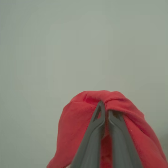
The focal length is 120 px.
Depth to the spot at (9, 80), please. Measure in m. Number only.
0.468

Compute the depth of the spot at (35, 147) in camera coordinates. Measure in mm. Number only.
501

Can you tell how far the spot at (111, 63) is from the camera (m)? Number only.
0.544

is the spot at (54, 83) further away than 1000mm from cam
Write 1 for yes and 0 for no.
0

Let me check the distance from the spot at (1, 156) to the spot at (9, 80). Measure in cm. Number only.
28.7

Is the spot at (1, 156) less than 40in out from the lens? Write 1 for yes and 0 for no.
1

